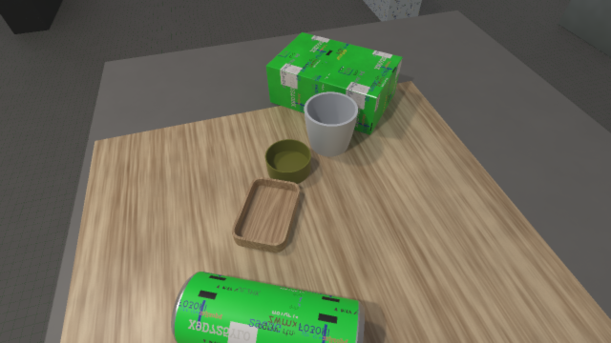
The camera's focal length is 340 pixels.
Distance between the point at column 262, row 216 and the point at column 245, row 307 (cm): 11.9
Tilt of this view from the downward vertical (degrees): 41
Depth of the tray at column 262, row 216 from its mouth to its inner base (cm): 1.2
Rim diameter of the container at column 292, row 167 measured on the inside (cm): 4.8
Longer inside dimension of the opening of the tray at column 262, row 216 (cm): 7.1
